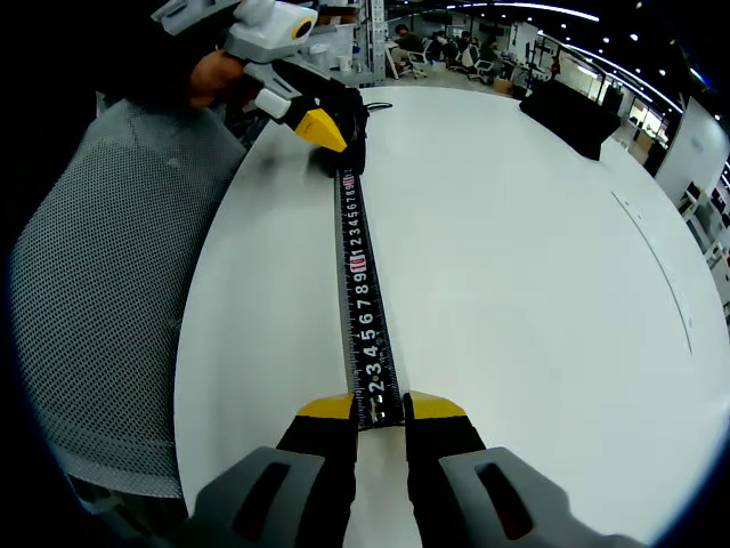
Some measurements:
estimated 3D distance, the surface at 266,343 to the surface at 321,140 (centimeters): 17.4
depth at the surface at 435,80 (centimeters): 271.9
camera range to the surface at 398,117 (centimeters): 32.6
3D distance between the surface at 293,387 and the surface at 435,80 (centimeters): 422.0
